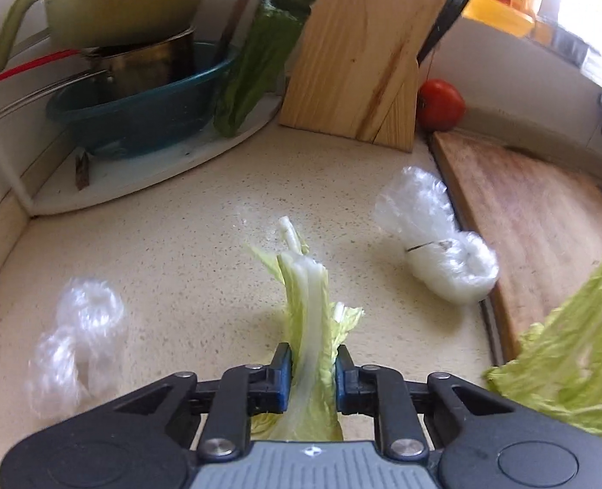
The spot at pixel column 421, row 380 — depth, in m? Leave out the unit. 0.178
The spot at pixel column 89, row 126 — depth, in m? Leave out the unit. 0.244
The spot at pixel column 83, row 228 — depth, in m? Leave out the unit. 0.250
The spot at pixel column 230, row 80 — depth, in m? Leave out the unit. 0.280
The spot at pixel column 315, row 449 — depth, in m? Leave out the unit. 0.058
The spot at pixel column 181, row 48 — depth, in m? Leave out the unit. 0.272
